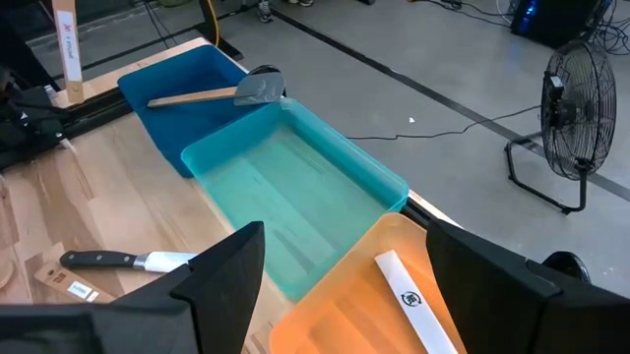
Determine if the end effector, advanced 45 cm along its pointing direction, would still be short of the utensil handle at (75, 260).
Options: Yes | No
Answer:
No
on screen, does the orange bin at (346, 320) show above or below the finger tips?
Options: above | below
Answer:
below
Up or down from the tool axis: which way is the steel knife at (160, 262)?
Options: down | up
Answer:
down
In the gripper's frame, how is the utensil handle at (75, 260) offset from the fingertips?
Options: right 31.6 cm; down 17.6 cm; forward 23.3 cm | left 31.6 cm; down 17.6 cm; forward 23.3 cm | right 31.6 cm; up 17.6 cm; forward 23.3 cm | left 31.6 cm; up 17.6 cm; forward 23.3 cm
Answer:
left 31.6 cm; down 17.6 cm; forward 23.3 cm
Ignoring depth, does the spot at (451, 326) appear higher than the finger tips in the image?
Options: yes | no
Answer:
no
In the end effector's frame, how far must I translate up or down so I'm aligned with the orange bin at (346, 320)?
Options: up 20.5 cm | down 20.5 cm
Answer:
down 20.5 cm
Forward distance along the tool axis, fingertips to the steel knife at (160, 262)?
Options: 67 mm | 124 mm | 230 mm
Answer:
230 mm
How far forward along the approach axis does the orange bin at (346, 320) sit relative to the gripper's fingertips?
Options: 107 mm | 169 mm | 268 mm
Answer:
169 mm
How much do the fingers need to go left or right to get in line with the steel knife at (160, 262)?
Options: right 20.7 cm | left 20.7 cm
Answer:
left 20.7 cm
